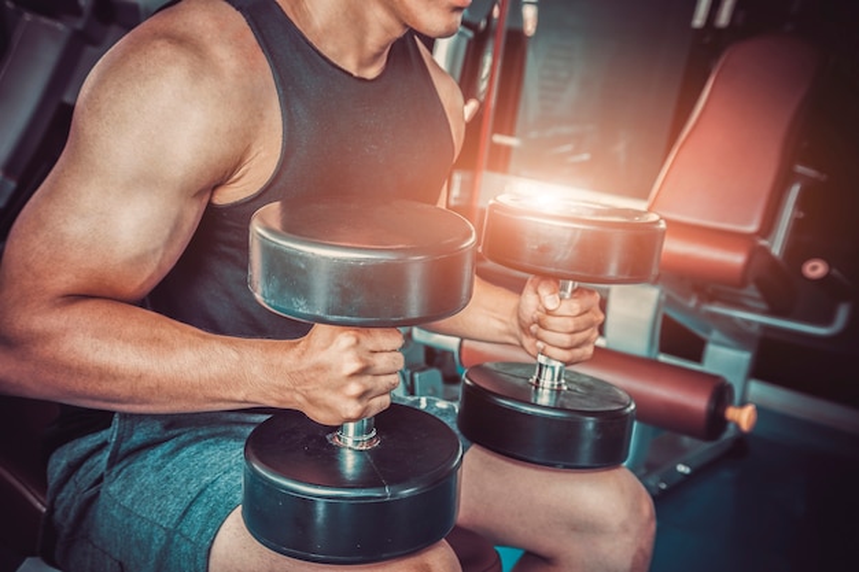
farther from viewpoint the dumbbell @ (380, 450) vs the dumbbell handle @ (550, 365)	the dumbbell handle
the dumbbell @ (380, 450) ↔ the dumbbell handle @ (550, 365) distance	37.5 cm
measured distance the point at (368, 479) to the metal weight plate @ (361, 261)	21.7 cm
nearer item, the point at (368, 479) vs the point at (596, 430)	the point at (368, 479)
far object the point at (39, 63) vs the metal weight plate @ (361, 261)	the point at (39, 63)
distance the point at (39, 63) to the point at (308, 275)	86.2 cm
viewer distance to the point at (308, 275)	101.9 cm
